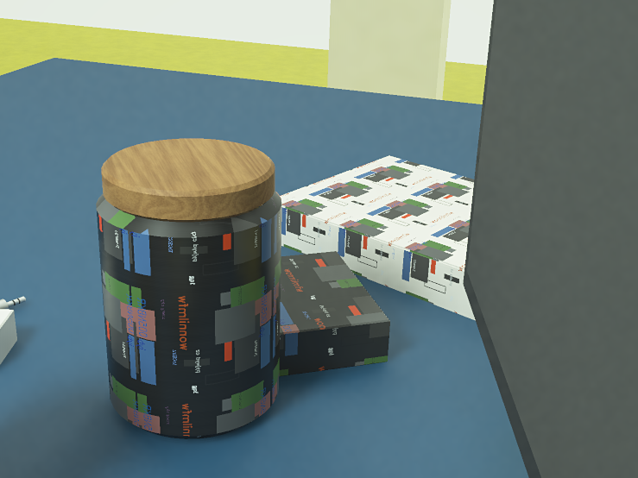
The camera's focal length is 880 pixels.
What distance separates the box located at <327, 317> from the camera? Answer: about 19.8 inches
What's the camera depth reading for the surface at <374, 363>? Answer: about 20.2 inches
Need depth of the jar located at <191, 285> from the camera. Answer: about 15.8 inches
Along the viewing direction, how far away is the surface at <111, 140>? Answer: about 35.0 inches
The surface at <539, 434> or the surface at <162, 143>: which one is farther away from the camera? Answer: the surface at <162, 143>
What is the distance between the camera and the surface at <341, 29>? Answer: about 113.5 inches
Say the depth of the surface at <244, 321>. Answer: about 16.6 inches
